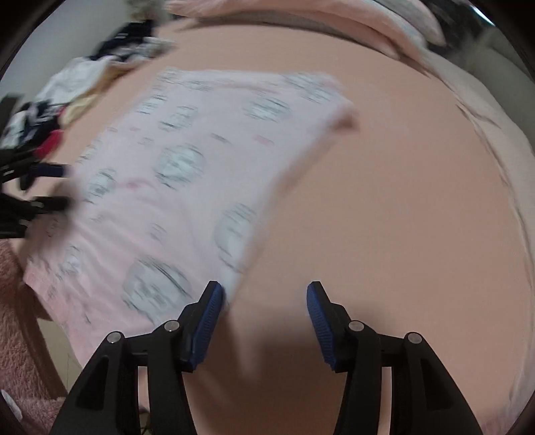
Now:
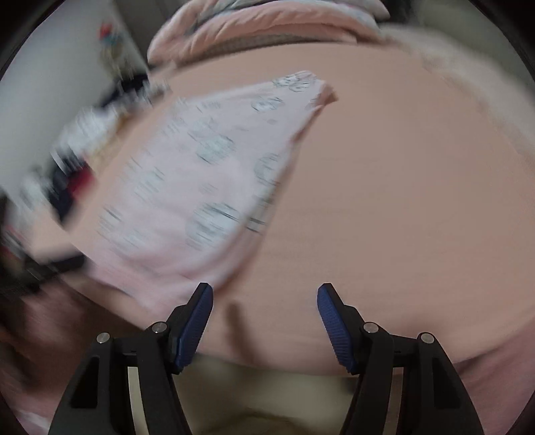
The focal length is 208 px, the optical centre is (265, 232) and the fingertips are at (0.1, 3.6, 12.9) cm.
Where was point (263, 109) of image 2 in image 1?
[261, 114]
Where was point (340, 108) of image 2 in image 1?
[355, 143]
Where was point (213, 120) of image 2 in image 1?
[195, 112]
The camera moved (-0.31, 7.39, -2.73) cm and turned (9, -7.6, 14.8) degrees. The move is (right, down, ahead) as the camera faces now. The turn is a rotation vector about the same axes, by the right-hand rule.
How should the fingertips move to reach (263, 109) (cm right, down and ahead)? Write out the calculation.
Match in image 1: (261, 114)
Lens distortion: too large to triangulate
Estimated depth ≈ 22.8 cm
Right of the camera ≈ -0.3 cm
Down from the camera ≈ -15.5 cm
From the fingertips = (right, down, depth) − fingertips = (-0.3, -15.5, 22.8) − (0.1, 3.6, 12.9) = (-0.4, -19.1, 9.9) cm
Would closing now pinch that exact spot? no
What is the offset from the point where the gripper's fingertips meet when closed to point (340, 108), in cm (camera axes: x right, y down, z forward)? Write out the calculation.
Match in image 1: (355, 143)
Lens distortion: too large to triangulate
Estimated depth ≈ 19.6 cm
Right of the camera ≈ 8.5 cm
Down from the camera ≈ -14.2 cm
From the fingertips = (right, down, depth) − fingertips = (8.5, -14.2, 19.6) − (0.1, 3.6, 12.9) = (8.4, -17.8, 6.7) cm
Would closing now pinch that exact spot? no
